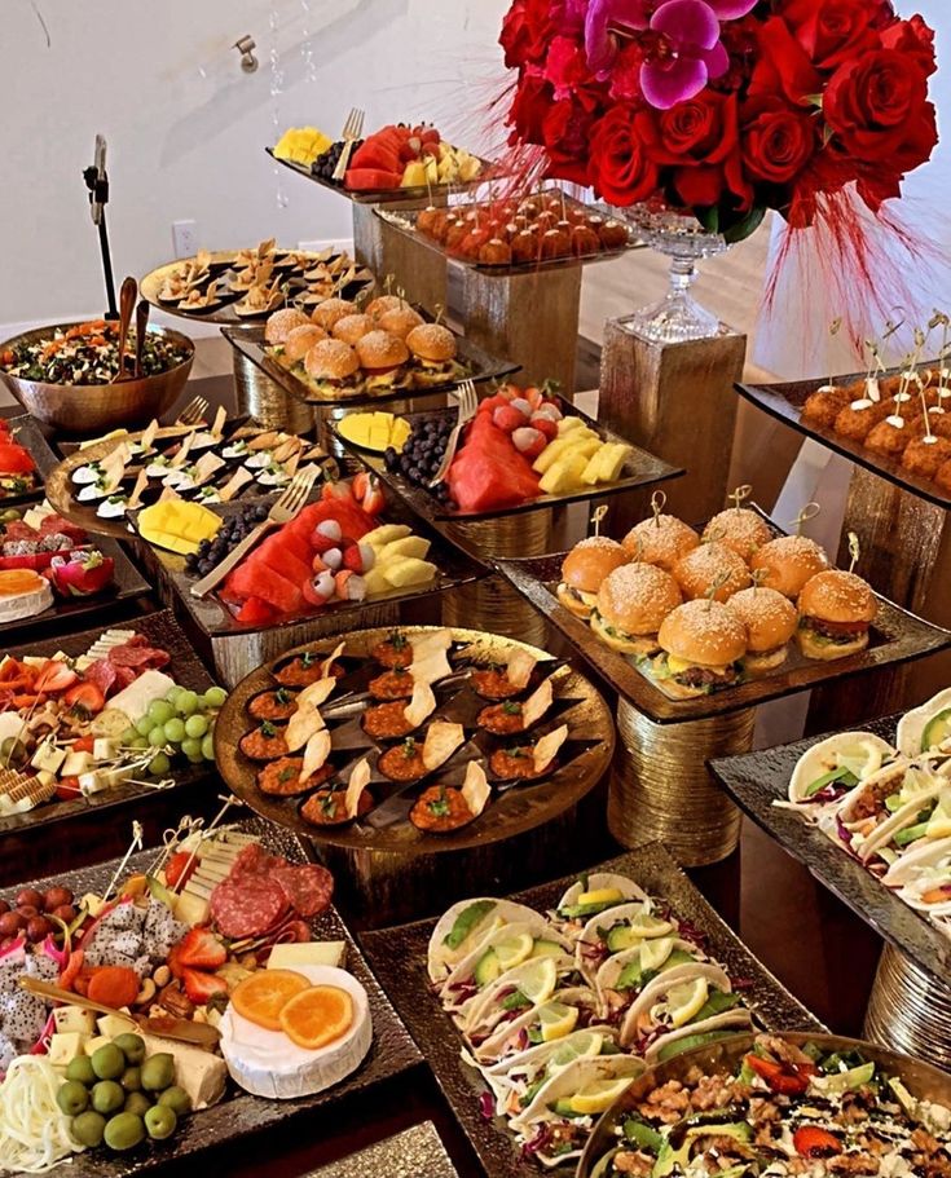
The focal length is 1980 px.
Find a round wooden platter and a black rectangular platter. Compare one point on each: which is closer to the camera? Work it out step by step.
Round wooden platter: at (401, 832), depth: about 157.3 cm
Black rectangular platter: at (439, 512), depth: about 191.4 cm
Depths: 157.3 < 191.4
Closer: round wooden platter
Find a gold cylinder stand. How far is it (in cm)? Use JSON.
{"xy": [676, 784], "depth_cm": 163.2}
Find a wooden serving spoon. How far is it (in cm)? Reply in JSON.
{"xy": [146, 1024], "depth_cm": 146.1}
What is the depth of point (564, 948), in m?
1.510
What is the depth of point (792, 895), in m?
1.641
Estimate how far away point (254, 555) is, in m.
1.814
